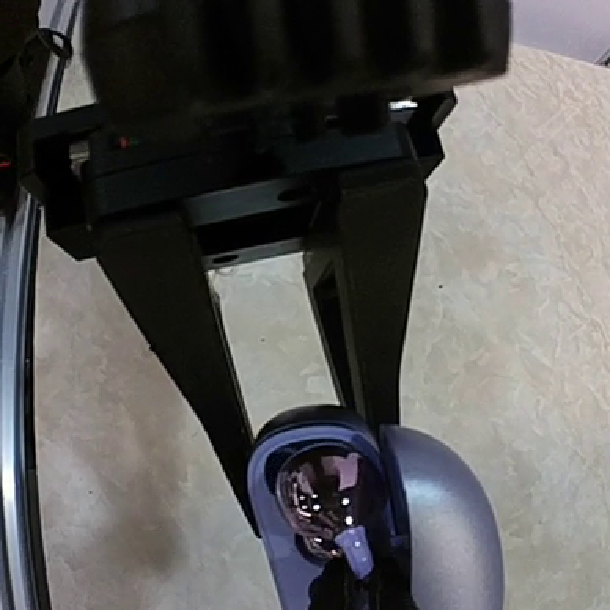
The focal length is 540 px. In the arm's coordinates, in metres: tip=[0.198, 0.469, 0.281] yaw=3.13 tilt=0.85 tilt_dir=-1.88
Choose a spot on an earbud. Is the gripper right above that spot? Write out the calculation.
Earbud: at (356, 551)
Spot straight below the gripper: (361, 578)
Offset right in the picture ≈ -0.005 m
Offset up in the picture ≈ 0.007 m
Picture right, in the arm's axes = (cos(yaw), sin(yaw)) = (cos(3.13), sin(3.13)) = (-1.000, 0.012)
Picture up, in the arm's axes = (-sin(yaw), cos(yaw)) = (-0.012, -1.000)
Move = offset right × picture right + offset up × picture up = -0.005 × (-1.000, 0.012) + 0.007 × (-0.012, -1.000) = (0.005, -0.007) m
Target = tip + move = (0.198, 0.469) + (0.005, -0.007) = (0.203, 0.462) m
Length of the move = √(0.005² + (-0.007)²) = 0.009 m
Lined up (within 0.02 m)? 0.009 < 0.02, so yes
